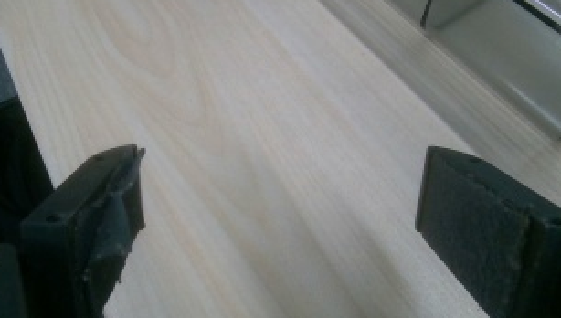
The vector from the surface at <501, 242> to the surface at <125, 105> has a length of 143 mm.
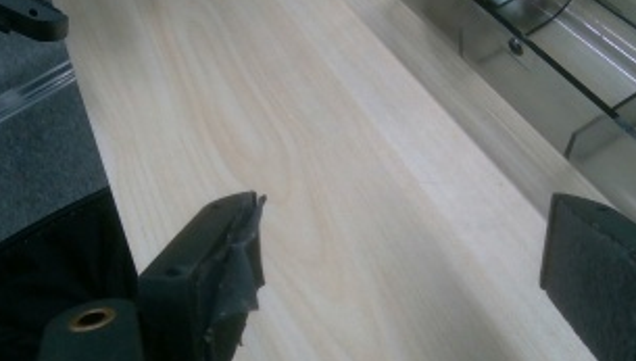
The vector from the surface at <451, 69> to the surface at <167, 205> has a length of 132 mm.
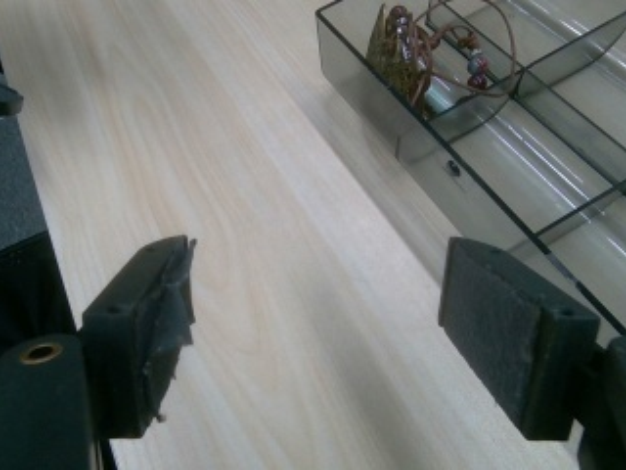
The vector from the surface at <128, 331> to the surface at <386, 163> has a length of 152 mm.
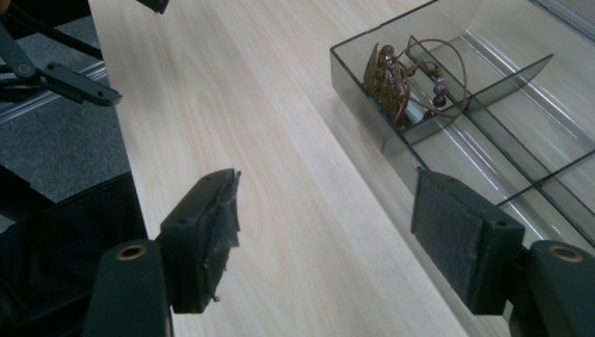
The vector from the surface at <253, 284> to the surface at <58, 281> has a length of 211 mm.
